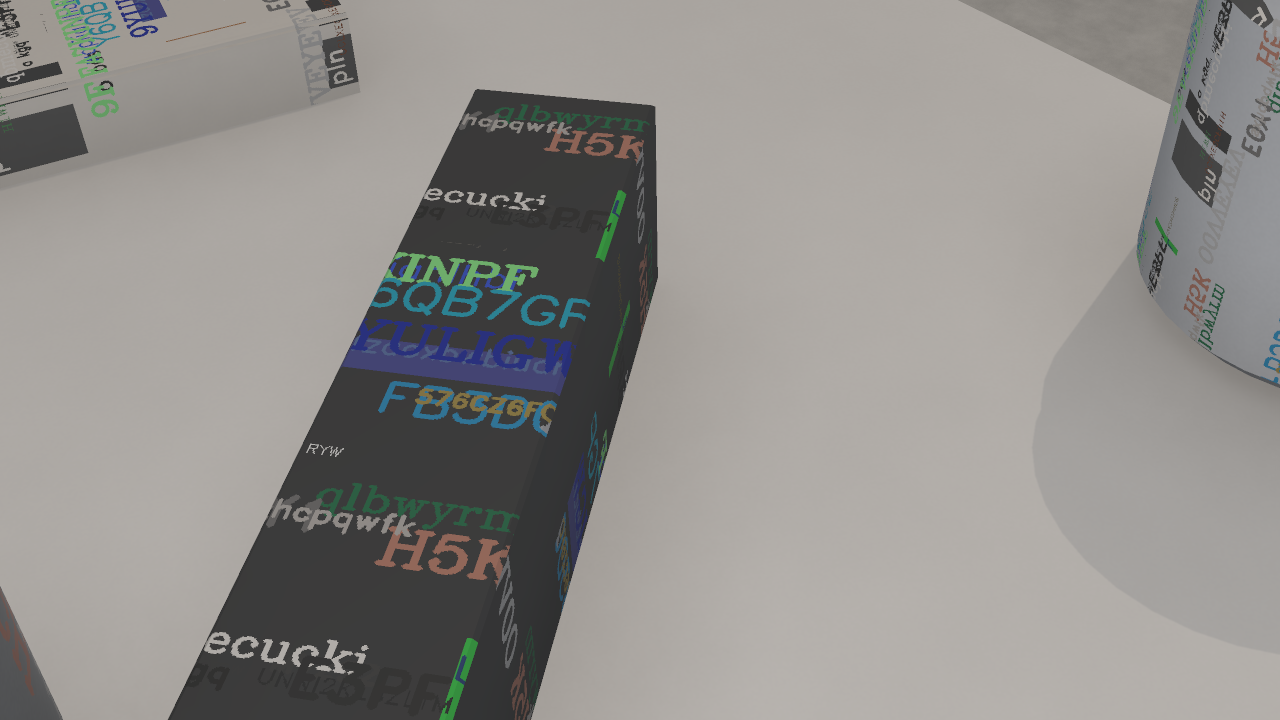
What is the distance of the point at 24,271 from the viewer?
0.353 m

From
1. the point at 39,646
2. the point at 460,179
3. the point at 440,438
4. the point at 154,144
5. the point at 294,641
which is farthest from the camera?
the point at 154,144

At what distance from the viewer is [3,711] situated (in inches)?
8.35

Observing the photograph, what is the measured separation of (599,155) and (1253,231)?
126 mm

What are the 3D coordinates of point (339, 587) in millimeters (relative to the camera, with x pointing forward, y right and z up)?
(224, -43, -33)

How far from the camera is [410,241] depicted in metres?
0.283

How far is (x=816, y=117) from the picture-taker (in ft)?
1.287

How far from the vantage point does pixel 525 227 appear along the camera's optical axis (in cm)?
28.5

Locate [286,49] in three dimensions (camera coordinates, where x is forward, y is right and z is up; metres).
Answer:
(0.387, -0.088, 0.078)

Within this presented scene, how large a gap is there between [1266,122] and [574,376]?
0.135 meters

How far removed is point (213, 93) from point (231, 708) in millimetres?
217

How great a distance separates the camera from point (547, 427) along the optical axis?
0.813 feet

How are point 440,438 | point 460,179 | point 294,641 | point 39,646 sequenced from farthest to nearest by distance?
1. point 460,179
2. point 39,646
3. point 440,438
4. point 294,641

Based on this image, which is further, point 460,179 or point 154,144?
point 154,144

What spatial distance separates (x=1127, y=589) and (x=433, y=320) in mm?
134

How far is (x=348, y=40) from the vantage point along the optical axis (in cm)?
39.4

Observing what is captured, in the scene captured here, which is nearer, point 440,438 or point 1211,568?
point 440,438

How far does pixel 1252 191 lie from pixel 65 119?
268 mm

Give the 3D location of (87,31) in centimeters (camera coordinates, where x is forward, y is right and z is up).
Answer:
(38.5, -13.7, 8.2)

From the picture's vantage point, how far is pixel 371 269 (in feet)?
1.152

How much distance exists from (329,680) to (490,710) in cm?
2.8

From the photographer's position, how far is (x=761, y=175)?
37.5 centimetres
